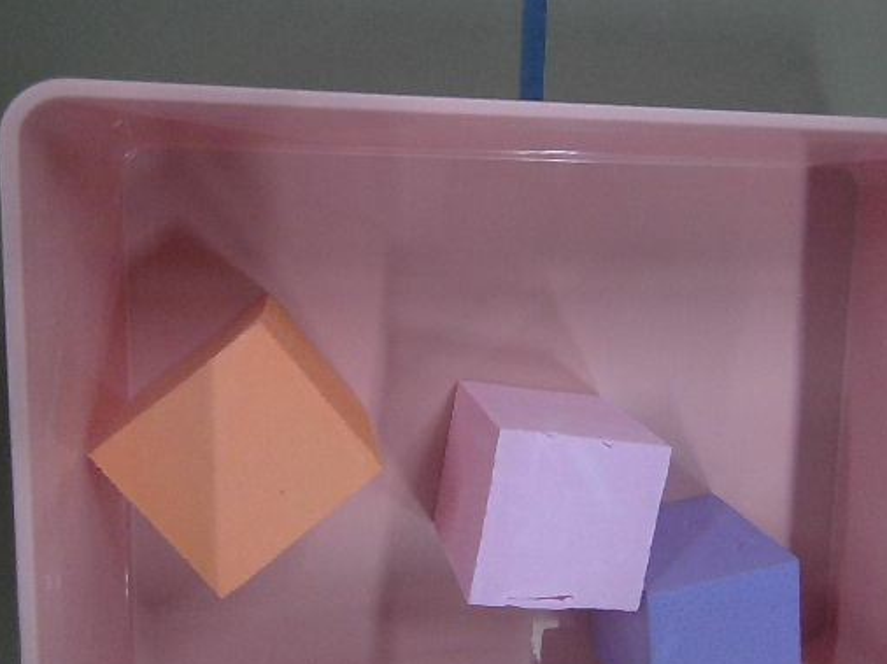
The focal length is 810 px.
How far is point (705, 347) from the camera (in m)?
0.350
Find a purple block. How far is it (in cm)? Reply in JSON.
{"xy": [553, 477], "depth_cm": 27.1}
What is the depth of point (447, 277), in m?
0.318
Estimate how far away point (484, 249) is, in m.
0.320
